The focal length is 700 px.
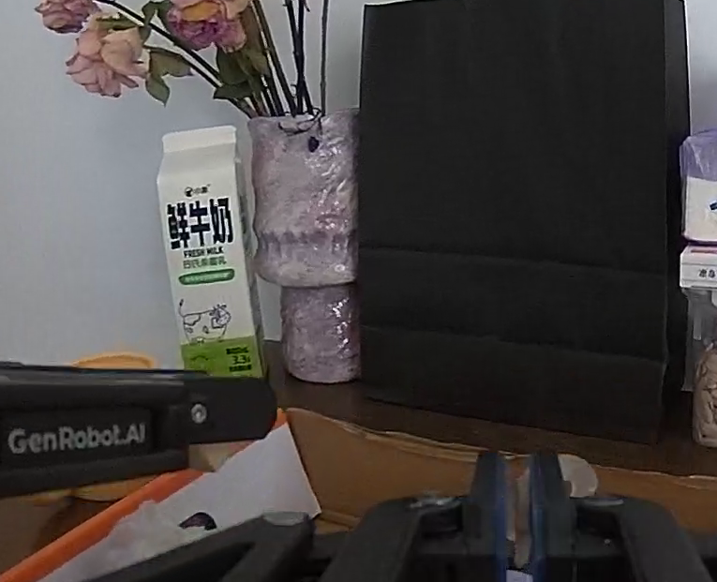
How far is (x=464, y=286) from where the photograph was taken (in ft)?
1.74

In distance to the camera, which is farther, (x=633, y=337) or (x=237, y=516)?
(x=633, y=337)

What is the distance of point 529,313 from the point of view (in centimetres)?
50.0

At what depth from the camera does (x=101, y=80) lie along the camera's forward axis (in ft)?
1.83

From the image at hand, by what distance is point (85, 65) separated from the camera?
1.804ft

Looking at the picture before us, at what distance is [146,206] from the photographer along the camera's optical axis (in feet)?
2.94

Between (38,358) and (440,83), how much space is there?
975 mm

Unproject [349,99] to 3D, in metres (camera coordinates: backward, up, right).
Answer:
(-0.672, 0.187, -0.014)

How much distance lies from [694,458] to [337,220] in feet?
1.12

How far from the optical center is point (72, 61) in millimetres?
556

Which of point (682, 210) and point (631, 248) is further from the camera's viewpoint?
point (631, 248)

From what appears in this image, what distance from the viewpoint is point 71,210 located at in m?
1.01

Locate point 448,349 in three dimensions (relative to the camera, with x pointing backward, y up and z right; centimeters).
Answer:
(-54.6, -4.6, 7.1)

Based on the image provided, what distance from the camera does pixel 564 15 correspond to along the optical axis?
0.45m

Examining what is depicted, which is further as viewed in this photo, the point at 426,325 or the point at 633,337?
the point at 426,325

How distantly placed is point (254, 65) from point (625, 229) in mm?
337

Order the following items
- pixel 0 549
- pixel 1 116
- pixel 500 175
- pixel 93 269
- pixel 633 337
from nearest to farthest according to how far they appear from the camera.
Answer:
pixel 0 549
pixel 633 337
pixel 500 175
pixel 93 269
pixel 1 116

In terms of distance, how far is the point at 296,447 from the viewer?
406 mm

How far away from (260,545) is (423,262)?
1.542 ft

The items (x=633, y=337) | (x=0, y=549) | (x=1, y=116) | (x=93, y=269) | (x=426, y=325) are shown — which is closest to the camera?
(x=0, y=549)

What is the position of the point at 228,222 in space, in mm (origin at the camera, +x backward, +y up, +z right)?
(-602, 59, -115)

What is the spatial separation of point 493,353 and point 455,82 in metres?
0.21

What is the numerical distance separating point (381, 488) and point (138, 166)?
66.0 centimetres
